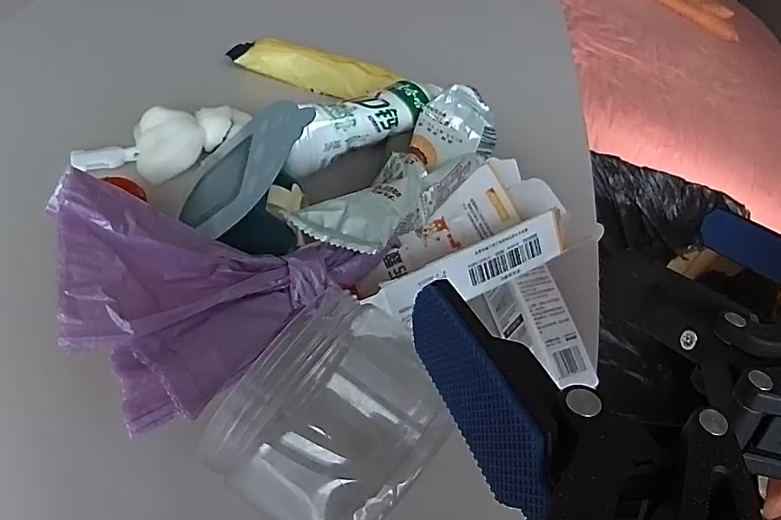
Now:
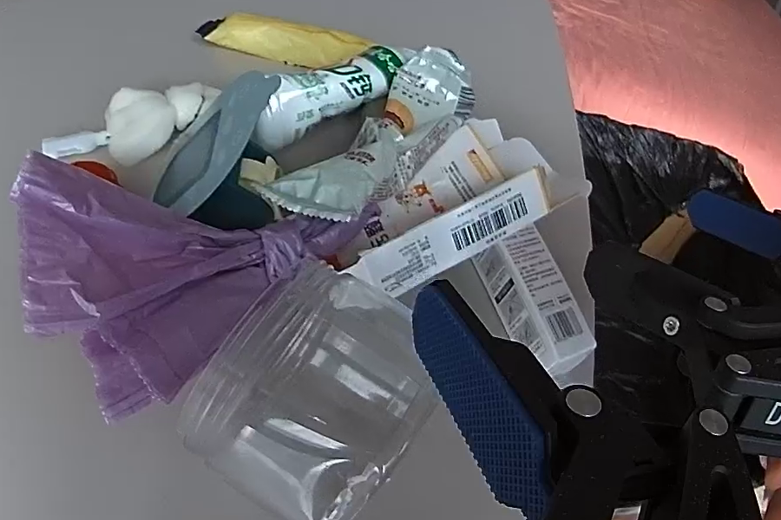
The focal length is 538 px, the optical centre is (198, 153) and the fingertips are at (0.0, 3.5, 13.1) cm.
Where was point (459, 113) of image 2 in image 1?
[481, 152]
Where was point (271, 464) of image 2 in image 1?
[284, 480]
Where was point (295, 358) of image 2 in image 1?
[312, 381]
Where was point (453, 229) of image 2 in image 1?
[470, 265]
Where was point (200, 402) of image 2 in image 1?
[225, 422]
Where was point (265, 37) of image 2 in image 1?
[294, 64]
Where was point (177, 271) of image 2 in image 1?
[207, 293]
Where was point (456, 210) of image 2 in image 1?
[473, 247]
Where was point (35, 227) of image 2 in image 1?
[73, 243]
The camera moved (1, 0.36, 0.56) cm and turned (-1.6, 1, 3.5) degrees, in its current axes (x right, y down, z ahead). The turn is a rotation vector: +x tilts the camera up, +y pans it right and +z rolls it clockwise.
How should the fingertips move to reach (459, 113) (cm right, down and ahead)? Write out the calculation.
Match in image 1: (481, 152)
Lens distortion: too large to triangulate
Depth by eye ~ 25.0 cm
Right of the camera ~ 13.2 cm
Down from the camera ~ -2.0 cm
From the fingertips = (right, down, depth) - fingertips = (13.2, -2.0, 25.0) - (0.0, 3.5, 13.1) = (13.2, -5.5, 11.9) cm
Between the fingers? no
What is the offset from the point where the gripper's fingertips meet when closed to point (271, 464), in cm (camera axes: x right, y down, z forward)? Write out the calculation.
Match in image 1: (284, 480)
Lens distortion: too large to triangulate
Depth by eye ~ 13.4 cm
Right of the camera ~ 2.1 cm
Down from the camera ~ 8.9 cm
From the fingertips = (right, down, depth) - fingertips = (2.1, 8.9, 13.4) - (0.0, 3.5, 13.1) = (2.1, 5.4, 0.3) cm
Between the fingers? no
